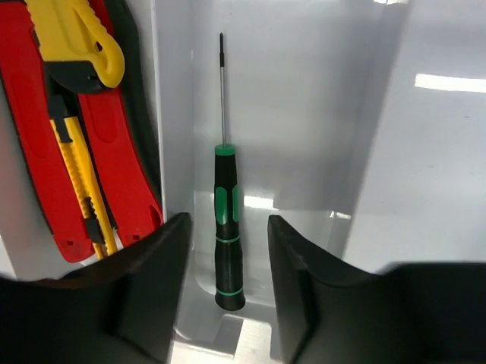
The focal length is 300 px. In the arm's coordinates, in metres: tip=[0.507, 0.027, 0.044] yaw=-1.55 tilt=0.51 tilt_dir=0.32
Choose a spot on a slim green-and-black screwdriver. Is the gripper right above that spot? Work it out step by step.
Slim green-and-black screwdriver: pixel (228, 253)
Going straight down, the gripper lands at: (230, 217)
Error right in the picture ≈ -0.001 m
Error up in the picture ≈ -0.021 m
Picture right, in the arm's axes = (cos(yaw), sin(yaw)) = (cos(-1.55), sin(-1.55)) = (0.021, -1.000)
Picture up, in the arm's axes = (-sin(yaw), cos(yaw)) = (1.000, 0.021)
Move = error right × picture right + error up × picture up = -0.001 × (0.021, -1.000) + (-0.021) × (1.000, 0.021) = (-0.021, 0.001) m
Target = tip + move = (0.507, 0.027) + (-0.021, 0.001) = (0.486, 0.028) m
Length of the move = √((-0.021)² + 0.001²) = 0.021 m
Lined up (within 0.02 m)? 0.021 ≥ 0.02, so no
